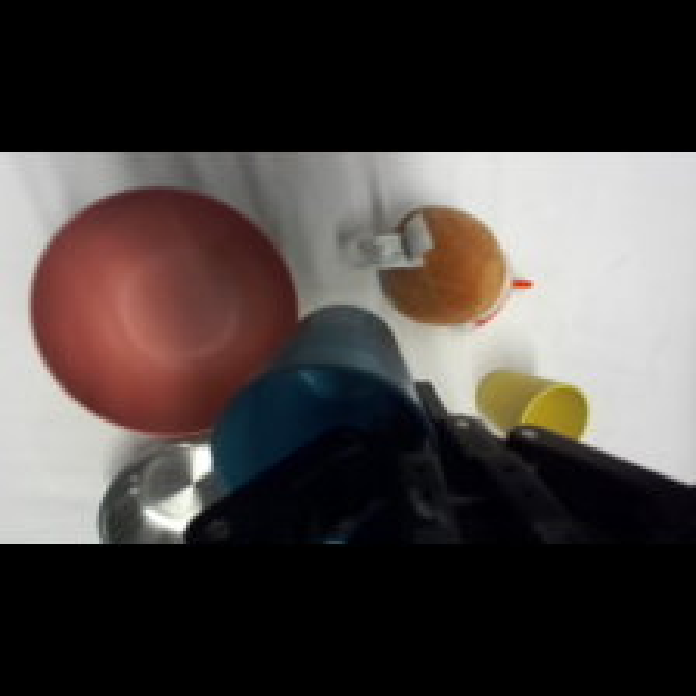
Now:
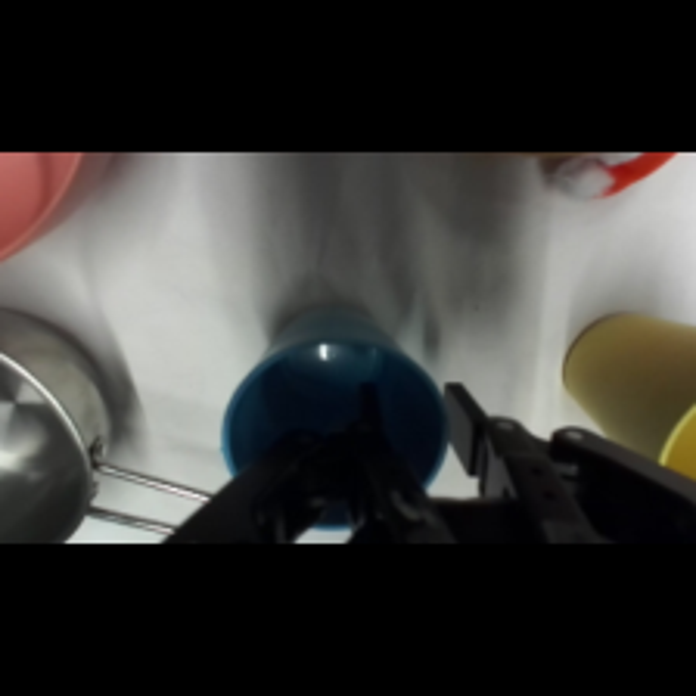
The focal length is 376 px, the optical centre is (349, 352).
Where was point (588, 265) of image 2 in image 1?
[476, 352]
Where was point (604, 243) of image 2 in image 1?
[481, 341]
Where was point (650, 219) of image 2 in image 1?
[497, 327]
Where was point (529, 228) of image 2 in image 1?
[447, 341]
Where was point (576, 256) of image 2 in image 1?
[470, 349]
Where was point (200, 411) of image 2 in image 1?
hidden
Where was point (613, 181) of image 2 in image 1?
[477, 324]
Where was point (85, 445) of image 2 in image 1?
hidden
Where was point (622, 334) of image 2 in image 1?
[497, 382]
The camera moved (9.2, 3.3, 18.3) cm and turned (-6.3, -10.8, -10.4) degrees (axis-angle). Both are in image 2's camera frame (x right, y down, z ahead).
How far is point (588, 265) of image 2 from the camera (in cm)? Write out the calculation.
Match in image 1: (476, 352)
Lens distortion: small
Without the rotation = (476, 352) rotated by (6.3, 10.8, 10.4) degrees = (563, 341)
Shift in y = 341 - 265 = 76 px
Pixels from centre = 341 - 352 = -11 px
Depth = (focal length · move down - pixels from centre · move ahead) / shift = (376 · 3.3 - (-11) · 18.3) / 76 = (1240.8 - (-201.3)) / 76 = 1442.1 / 76 = 19.0 cm
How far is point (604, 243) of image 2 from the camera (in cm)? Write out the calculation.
Match in image 1: (481, 341)
Lens distortion: small
Without the rotation = (481, 341) rotated by (6.3, 10.8, 10.4) degrees = (572, 330)
Shift in y = 330 - 243 = 87 px
Pixels from centre = 330 - 352 = -22 px
Depth = (focal length · move down - pixels from centre · move ahead) / shift = (376 · 3.3 - (-22) · 18.3) / 87 = (1240.8 - (-402.6)) / 87 = 1643.4 / 87 = 18.9 cm
